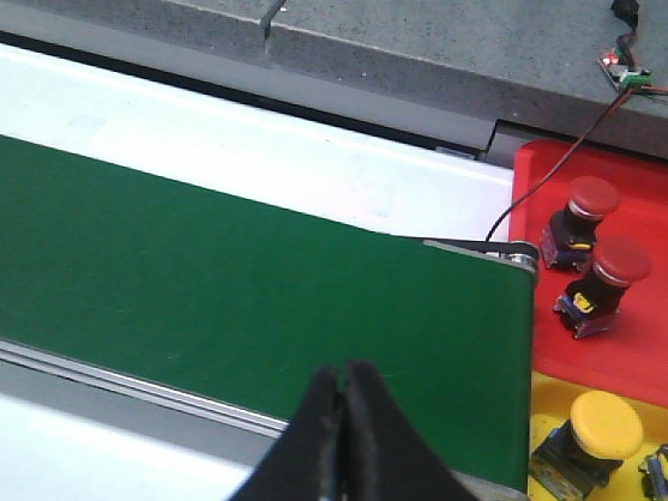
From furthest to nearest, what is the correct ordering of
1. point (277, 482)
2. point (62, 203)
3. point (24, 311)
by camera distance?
1. point (62, 203)
2. point (24, 311)
3. point (277, 482)

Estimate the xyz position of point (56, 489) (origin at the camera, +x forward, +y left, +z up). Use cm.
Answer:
(34.0, 15.7, -13.6)

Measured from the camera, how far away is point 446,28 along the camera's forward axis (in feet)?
1.778

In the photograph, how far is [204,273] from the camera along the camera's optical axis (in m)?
0.360

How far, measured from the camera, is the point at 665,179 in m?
0.524

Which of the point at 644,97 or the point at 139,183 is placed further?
the point at 644,97

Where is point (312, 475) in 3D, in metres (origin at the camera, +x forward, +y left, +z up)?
(0.075, 0.003, -0.028)

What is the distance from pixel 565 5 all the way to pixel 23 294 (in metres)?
0.553

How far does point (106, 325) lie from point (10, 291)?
0.060m

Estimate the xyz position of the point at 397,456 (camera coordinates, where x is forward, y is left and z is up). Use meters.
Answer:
(0.079, -0.008, -0.027)

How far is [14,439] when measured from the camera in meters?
0.356

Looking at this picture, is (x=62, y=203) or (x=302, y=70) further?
(x=302, y=70)

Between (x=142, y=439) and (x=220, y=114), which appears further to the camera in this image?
(x=220, y=114)

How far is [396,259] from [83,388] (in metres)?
0.205

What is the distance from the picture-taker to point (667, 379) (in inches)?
16.51

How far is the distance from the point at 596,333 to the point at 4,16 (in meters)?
0.626

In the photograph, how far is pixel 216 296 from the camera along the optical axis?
1.150 ft

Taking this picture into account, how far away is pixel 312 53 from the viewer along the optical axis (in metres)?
0.525

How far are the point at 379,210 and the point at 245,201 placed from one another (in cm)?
14.9

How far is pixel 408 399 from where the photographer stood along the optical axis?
318 mm

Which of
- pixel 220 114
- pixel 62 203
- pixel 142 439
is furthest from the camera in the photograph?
pixel 220 114

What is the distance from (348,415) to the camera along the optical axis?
92 mm

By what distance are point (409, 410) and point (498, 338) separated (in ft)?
0.244
